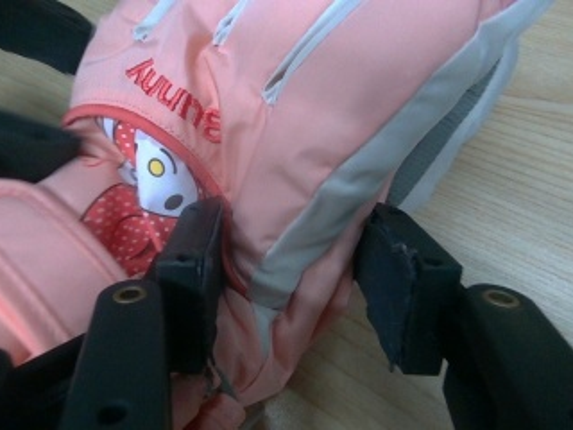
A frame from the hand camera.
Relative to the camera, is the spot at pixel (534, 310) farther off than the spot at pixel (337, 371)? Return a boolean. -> false
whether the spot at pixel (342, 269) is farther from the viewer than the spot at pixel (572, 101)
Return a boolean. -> false
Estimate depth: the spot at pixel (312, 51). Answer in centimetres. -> 7.9 centimetres
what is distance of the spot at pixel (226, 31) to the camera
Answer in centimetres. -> 9.4 centimetres
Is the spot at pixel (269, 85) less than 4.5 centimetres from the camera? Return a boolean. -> false
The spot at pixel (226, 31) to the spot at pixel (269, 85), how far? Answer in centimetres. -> 2.1 centimetres
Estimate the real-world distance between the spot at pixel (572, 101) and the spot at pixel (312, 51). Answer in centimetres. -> 12.4 centimetres
